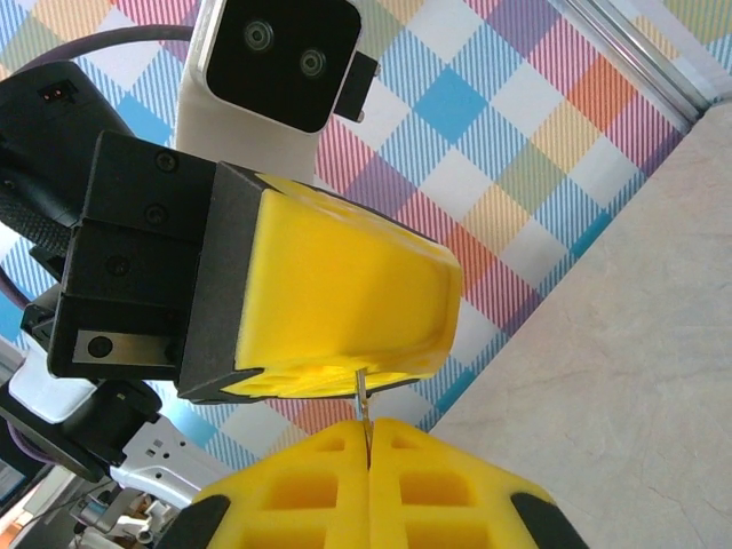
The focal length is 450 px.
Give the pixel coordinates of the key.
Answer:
(361, 396)

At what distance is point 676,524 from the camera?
12.45 inches

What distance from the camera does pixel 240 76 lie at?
13.8cm

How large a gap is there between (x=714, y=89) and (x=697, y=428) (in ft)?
1.92

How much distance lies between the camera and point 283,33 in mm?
137

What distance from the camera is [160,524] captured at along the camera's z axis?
1.889 ft

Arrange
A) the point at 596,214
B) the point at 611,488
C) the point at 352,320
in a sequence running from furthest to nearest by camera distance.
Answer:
the point at 596,214
the point at 611,488
the point at 352,320

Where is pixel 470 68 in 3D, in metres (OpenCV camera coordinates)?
(0.174, -0.329, 0.706)

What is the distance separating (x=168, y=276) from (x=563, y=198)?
0.74 m

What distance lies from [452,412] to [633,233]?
358 mm

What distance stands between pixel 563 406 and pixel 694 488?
170mm

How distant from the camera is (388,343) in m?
0.08

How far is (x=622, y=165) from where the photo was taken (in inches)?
29.15

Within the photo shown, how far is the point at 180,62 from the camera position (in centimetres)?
68.6

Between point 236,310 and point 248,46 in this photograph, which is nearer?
point 236,310

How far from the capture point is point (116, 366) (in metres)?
0.13

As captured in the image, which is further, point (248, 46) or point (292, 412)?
point (292, 412)

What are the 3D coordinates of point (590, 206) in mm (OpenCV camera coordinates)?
(385, -116, 747)
